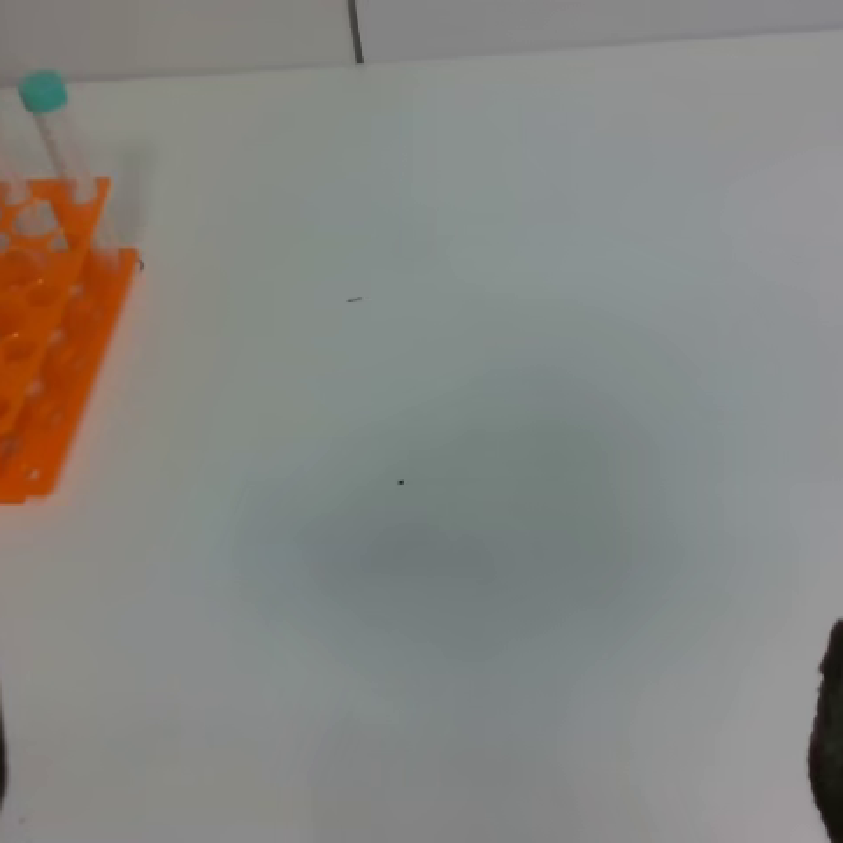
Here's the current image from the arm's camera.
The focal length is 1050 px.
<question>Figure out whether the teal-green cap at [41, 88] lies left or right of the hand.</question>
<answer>left</answer>
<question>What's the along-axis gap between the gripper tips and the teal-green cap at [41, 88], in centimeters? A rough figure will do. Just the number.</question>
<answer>42</answer>
